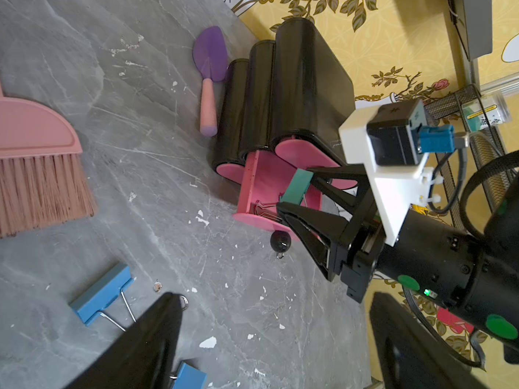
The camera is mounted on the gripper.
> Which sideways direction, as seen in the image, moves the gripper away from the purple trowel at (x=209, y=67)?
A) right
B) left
A) right
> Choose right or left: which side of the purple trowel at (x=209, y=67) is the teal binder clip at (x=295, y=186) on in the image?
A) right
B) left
A) right
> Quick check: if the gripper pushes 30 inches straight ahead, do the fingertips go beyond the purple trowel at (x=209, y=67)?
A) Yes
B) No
A) Yes
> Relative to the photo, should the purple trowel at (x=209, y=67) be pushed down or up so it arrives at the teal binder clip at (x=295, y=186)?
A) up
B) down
B) down
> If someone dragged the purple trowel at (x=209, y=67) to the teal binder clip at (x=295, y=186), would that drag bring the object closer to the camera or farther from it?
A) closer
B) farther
A) closer
